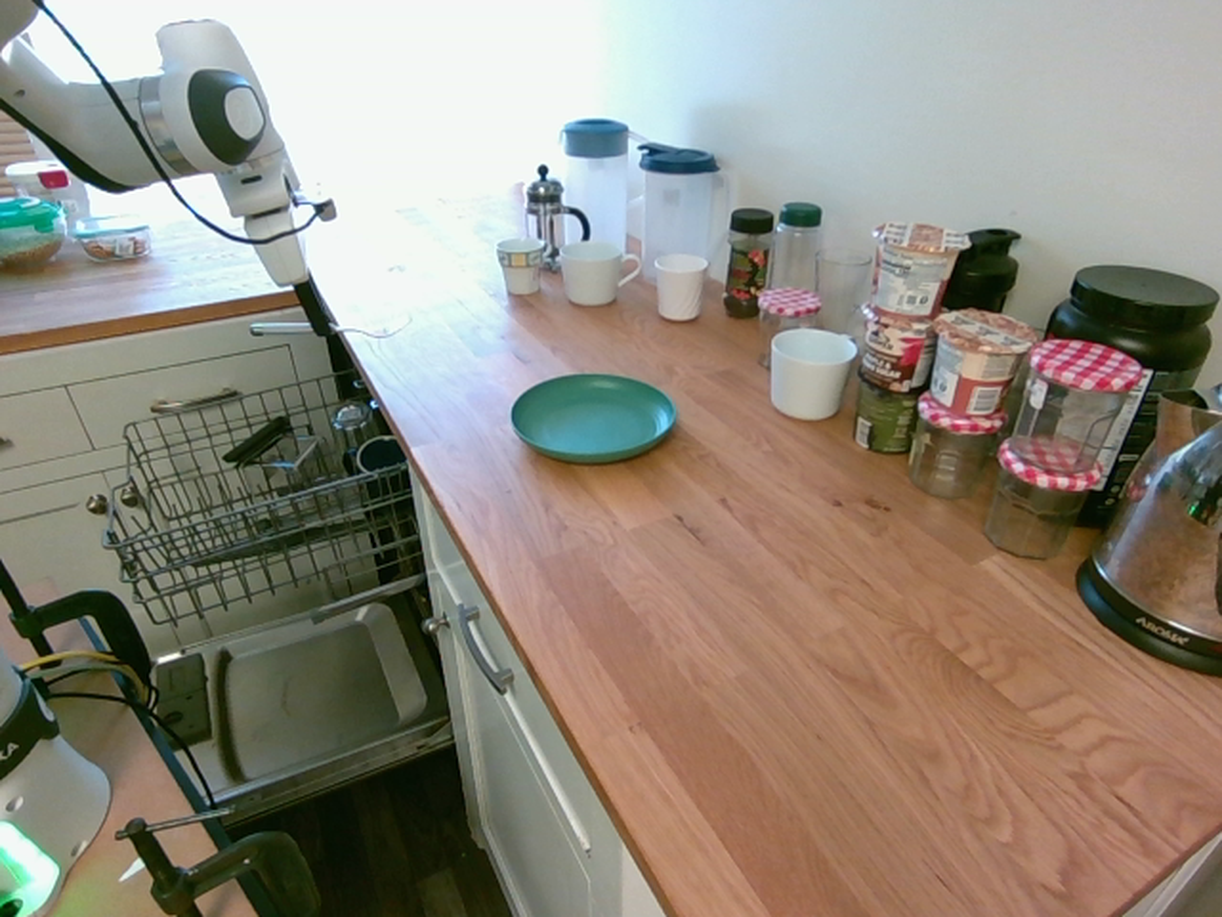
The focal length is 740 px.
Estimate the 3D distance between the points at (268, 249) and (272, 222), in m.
0.029
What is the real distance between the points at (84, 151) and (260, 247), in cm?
16.7
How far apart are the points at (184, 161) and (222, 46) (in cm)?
13.4
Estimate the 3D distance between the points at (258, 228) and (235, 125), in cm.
10.8
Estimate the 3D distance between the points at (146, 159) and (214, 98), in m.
0.091
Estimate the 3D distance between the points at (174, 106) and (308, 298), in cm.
26.9
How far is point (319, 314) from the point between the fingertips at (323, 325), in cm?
2.5
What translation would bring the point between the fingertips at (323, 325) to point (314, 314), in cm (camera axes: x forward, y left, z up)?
-2.5, 0.2, 1.0
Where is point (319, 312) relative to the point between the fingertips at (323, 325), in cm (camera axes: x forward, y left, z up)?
-2.4, -0.5, 1.3
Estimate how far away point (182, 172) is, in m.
0.728
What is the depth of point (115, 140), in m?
0.693
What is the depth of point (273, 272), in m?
0.810
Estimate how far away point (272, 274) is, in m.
0.811
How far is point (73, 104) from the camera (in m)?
0.680
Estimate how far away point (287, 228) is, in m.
0.797
